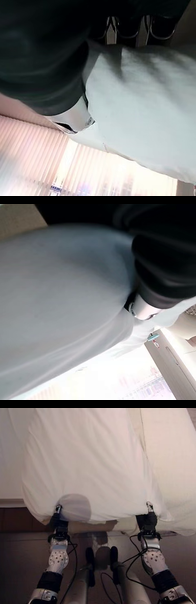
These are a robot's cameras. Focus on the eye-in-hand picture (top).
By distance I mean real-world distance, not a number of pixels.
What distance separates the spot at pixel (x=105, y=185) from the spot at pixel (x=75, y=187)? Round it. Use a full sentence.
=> The vector from the spot at pixel (x=105, y=185) to the spot at pixel (x=75, y=187) has a length of 0.3m.
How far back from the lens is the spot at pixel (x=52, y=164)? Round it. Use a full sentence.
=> As far as I can tell, the spot at pixel (x=52, y=164) is 1.8m from the camera.
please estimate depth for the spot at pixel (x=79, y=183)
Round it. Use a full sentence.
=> From the viewpoint of this photo, the spot at pixel (x=79, y=183) is 1.7m away.
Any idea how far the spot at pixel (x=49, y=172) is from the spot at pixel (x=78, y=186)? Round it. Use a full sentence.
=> The vector from the spot at pixel (x=49, y=172) to the spot at pixel (x=78, y=186) has a length of 0.4m.
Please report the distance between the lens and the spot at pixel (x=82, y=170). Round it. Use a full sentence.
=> The range from the camera to the spot at pixel (x=82, y=170) is 1.8m.
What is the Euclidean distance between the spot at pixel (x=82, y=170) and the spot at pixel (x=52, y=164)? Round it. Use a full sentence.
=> The real-world distance between the spot at pixel (x=82, y=170) and the spot at pixel (x=52, y=164) is approximately 0.4m.
